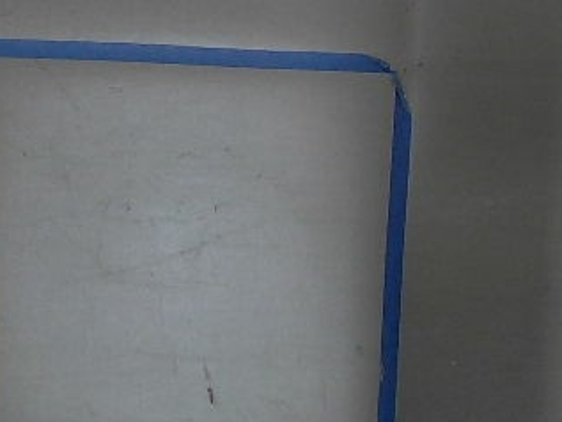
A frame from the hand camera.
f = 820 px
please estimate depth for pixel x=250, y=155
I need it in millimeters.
456mm.
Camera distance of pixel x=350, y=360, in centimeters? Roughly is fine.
It's 47cm away.
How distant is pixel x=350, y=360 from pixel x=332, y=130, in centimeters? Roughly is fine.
Around 13cm.
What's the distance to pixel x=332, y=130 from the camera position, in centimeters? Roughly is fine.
Close to 45cm.
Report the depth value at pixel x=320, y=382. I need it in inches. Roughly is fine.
It's about 19in away.
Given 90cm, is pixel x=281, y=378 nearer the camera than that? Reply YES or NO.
YES.
